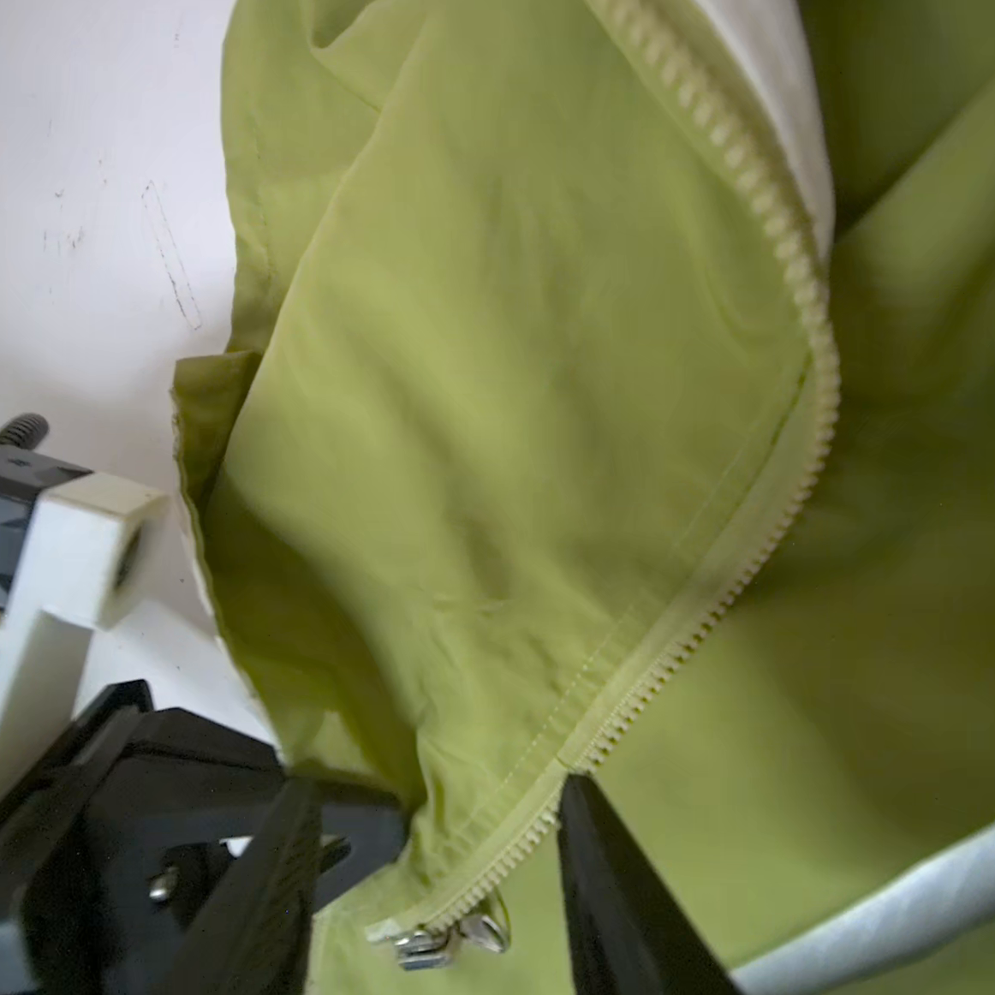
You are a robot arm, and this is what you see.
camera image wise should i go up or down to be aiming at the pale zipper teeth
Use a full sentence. In the gripper's camera frame, the direction toward the pale zipper teeth is up.
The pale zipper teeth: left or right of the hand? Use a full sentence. In this image, the pale zipper teeth sits on the gripper's right.
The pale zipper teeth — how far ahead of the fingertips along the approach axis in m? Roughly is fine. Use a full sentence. The forward distance from the fingertips along the approach axis to the pale zipper teeth is 0.04m.
